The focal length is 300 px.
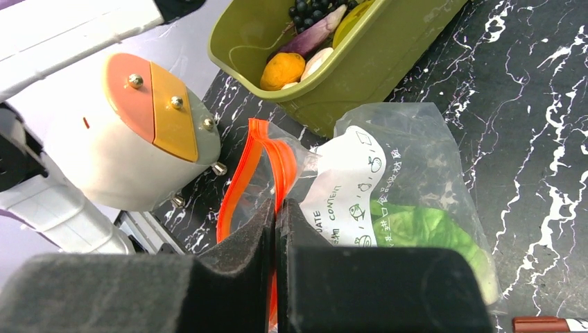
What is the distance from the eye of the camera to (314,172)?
15.2 cm

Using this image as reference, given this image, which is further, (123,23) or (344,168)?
(123,23)

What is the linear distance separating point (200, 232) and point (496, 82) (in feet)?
1.760

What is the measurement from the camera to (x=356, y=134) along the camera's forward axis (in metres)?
0.173

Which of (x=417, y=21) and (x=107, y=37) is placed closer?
(x=107, y=37)

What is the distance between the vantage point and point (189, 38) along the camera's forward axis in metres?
0.715

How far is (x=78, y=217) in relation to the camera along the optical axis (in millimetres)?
361

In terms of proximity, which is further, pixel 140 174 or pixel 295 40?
pixel 295 40

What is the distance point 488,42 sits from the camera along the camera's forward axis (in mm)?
401

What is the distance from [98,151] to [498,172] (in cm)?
53.6

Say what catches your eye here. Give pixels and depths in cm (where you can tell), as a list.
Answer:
- green leafy cabbage [423,229]
- zipper [276,159]: 13.4 cm

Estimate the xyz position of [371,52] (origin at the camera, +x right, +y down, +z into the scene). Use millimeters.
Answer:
(89, -136, 347)

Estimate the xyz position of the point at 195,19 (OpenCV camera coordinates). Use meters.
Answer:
(-0.235, -0.355, 0.707)

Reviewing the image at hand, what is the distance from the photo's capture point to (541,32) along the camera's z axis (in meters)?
0.370

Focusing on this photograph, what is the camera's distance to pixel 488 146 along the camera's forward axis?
356 millimetres

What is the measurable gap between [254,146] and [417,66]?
35.5cm

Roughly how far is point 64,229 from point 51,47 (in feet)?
0.692

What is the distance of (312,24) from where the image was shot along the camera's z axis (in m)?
0.525
